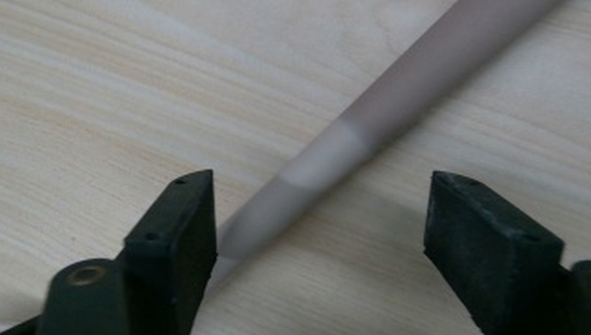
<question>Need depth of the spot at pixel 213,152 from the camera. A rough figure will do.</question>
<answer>14 cm</answer>
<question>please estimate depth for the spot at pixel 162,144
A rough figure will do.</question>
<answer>14 cm</answer>
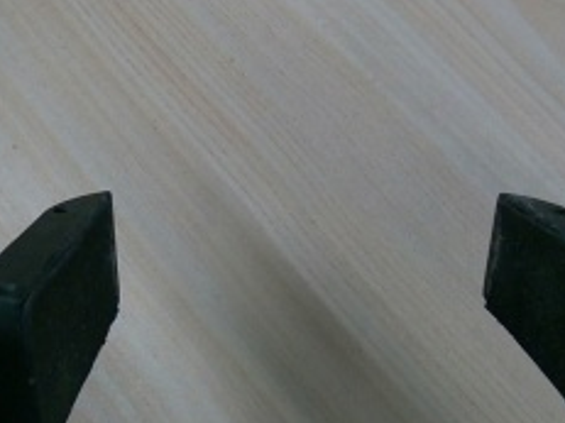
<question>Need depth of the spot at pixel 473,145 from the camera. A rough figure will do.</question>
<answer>15 cm</answer>
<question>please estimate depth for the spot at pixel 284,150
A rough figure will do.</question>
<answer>15 cm</answer>
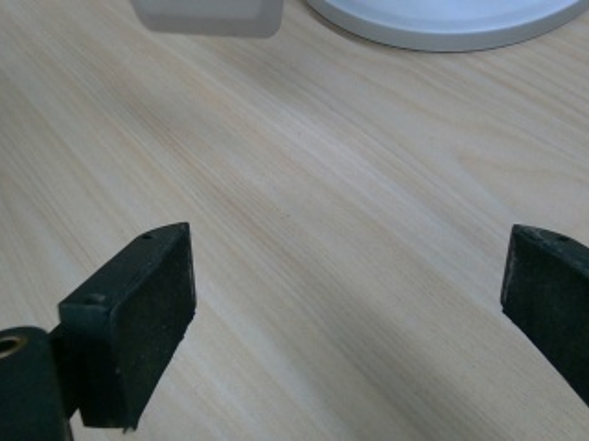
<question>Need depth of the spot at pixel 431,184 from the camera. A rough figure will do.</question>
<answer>19 cm</answer>
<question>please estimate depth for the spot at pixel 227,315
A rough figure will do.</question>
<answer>18 cm</answer>
